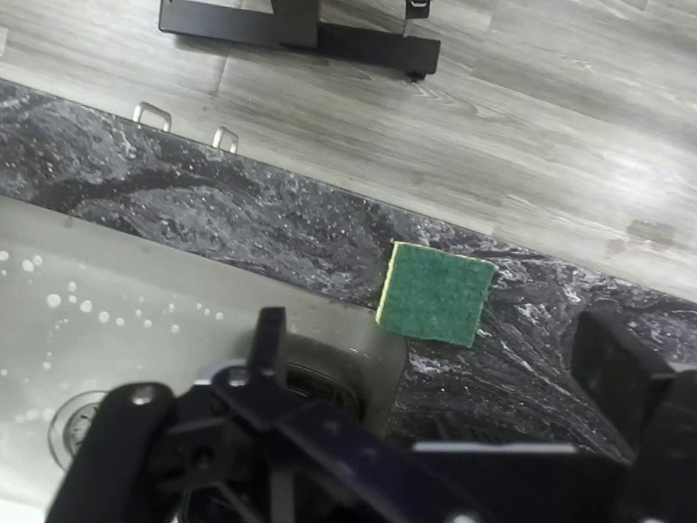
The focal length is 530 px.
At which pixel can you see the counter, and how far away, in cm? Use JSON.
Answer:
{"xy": [264, 218], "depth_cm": 41.7}

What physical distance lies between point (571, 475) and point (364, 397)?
0.479 m

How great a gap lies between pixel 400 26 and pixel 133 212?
1.066 m

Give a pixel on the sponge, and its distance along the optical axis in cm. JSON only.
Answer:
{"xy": [433, 293], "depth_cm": 42.0}

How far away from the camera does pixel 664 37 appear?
131.6 cm

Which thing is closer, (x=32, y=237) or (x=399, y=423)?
(x=399, y=423)

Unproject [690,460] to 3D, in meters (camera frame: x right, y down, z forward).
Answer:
(0.054, 0.032, 0.086)

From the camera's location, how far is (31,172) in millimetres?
399

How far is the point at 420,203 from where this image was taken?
4.511 feet

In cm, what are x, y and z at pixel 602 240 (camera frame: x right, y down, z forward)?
(66.3, -5.6, 141.2)

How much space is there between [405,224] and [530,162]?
1056 mm

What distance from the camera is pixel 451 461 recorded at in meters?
0.092

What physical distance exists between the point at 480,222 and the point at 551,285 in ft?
3.205

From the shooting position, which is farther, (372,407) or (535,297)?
(372,407)

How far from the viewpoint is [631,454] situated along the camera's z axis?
0.466 metres

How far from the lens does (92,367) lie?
0.591 metres

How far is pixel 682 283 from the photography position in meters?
1.436

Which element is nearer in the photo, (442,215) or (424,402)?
(424,402)

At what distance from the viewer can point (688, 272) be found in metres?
1.430
